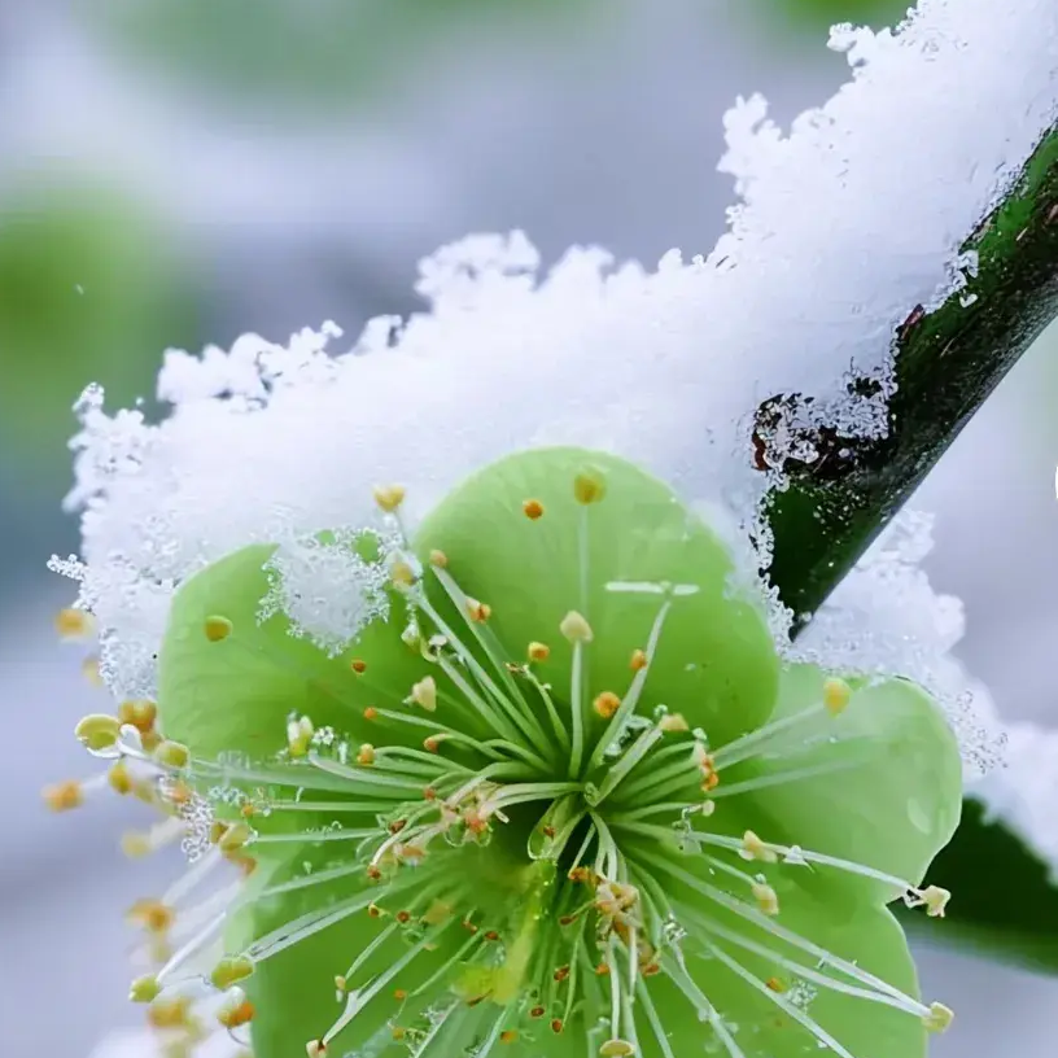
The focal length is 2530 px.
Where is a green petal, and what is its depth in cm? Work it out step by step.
Pixel: (581, 573)
Opposite edges: (458, 489), (772, 690)
Size in pixels = √((772 - 458)² + (690 - 489)²) = 373 px
Actual size ≈ 1.0 cm
Depth = focal length · actual size / size in pixels = 2530 · 1.0 / 373 = 6.8 cm
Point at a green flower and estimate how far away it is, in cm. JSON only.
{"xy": [562, 858], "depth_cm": 7.9}
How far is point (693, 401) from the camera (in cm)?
6.6
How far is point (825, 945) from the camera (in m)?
0.072
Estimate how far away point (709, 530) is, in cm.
6.6
